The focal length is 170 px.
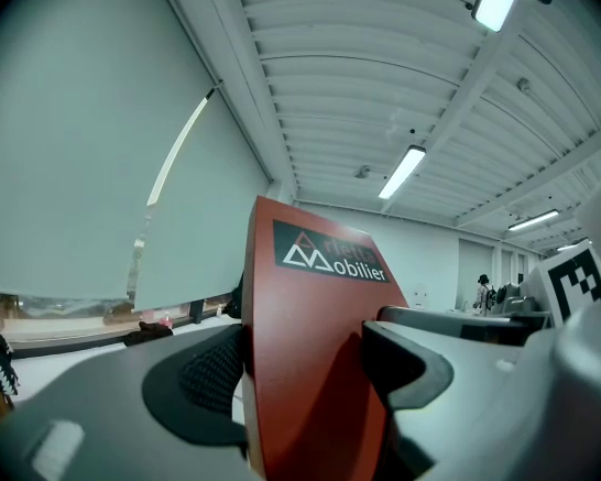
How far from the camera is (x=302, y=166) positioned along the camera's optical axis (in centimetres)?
276.5

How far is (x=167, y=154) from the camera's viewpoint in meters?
0.881

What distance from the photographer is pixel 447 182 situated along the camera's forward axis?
6.759 ft

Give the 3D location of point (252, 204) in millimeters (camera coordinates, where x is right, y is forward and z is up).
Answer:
(-688, 2310, 524)

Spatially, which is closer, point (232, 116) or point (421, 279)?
point (232, 116)

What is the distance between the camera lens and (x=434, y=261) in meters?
3.008

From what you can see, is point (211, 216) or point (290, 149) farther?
point (290, 149)

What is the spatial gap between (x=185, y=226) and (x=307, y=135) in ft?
6.086

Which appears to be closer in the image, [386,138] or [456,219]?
[386,138]

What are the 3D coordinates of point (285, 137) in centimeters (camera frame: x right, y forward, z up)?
(-21.4, 212.7, 146.7)

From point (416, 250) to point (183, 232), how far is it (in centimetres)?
397.9

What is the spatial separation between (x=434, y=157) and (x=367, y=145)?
3.123ft

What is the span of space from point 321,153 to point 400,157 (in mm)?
1132

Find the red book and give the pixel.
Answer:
(305, 374)

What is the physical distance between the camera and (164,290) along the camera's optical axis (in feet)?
3.370

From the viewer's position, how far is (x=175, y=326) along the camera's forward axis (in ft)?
4.010

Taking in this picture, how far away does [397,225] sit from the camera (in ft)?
11.005

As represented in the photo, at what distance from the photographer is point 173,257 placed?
1.103 m
